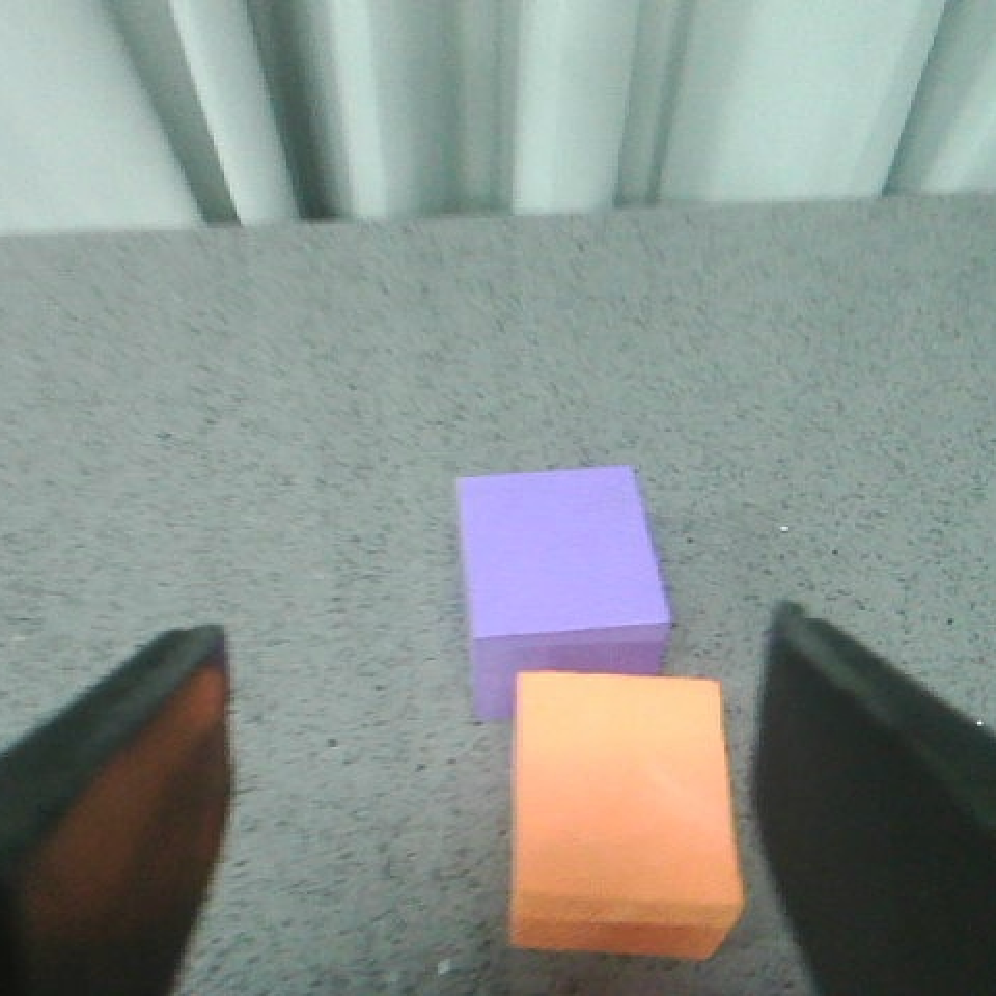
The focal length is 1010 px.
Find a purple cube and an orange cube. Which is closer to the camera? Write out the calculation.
Purple cube: at (565, 596), depth ≈ 31.3 cm
Orange cube: at (625, 851), depth ≈ 26.6 cm
Compare the depths: 26.6 < 31.3
Closer to the camera: orange cube
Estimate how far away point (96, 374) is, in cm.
45.0
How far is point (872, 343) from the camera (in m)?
0.463
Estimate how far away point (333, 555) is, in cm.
39.2
